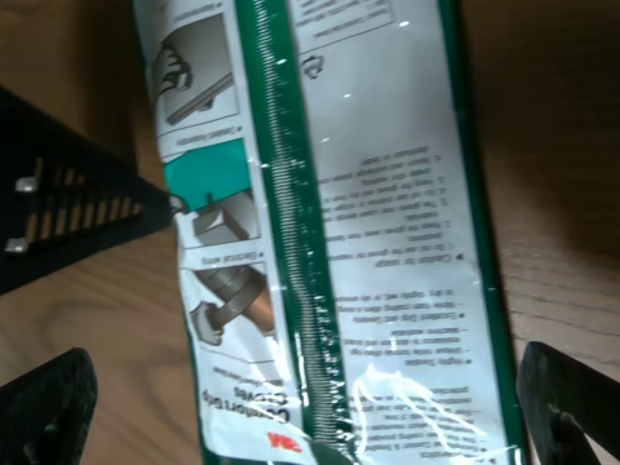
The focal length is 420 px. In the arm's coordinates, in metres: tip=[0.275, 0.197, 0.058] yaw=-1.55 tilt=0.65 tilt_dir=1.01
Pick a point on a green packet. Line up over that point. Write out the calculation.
Green packet: pixel (348, 324)
Going straight down, the gripper lands at: (389, 321)
Gap right in the image ≈ -0.015 m
Gap up in the image ≈ -0.004 m
Image right, in the arm's axes = (cos(yaw), sin(yaw)) = (cos(-1.55), sin(-1.55)) = (0.021, -1.000)
Image up, in the arm's axes = (-sin(yaw), cos(yaw)) = (1.000, 0.021)
Move = gap right × image right + gap up × image up = -0.015 × (0.021, -1.000) + (-0.004) × (1.000, 0.021) = (-0.004, 0.015) m
New position = tip + move = (0.275, 0.197) + (-0.004, 0.015) = (0.271, 0.212) m
Length of the move = √((-0.004)² + 0.015²) = 0.016 m
Lined up to begin with (within 0.02 m)? 0.016 < 0.02, so yes
